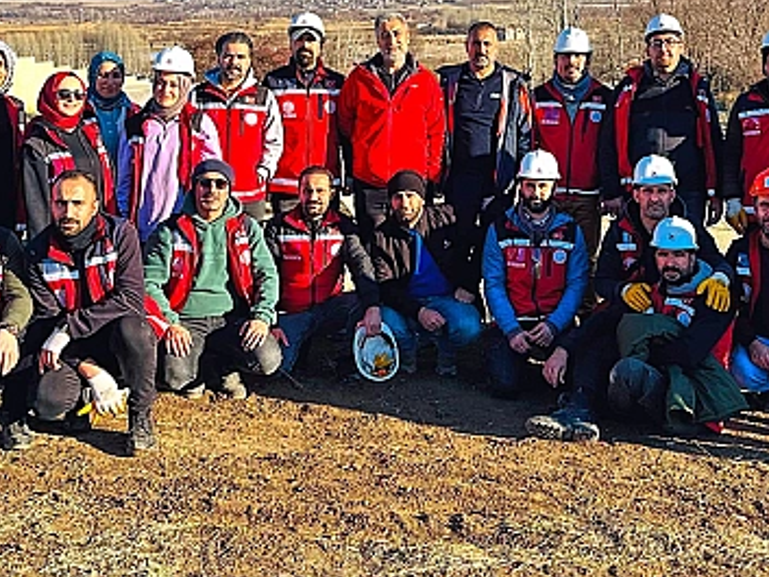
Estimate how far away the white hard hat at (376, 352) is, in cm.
681.6
